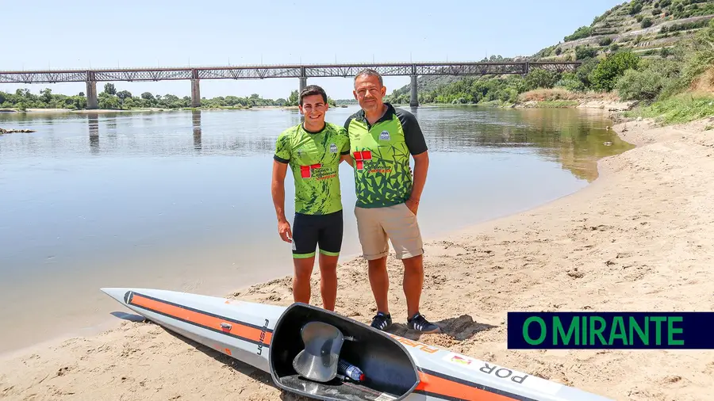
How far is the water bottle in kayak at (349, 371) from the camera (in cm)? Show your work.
Endpoints: (337, 365), (364, 378)
Actual span ~ 19.6 cm
Span in pixels = sqrt((364 - 337)**2 + (378 - 365)**2) = 30 px
Focal length ~ 520 px
Depth = focal length * actual span / span in pixels = 520 * 19.6 / 30 = 339.7 cm
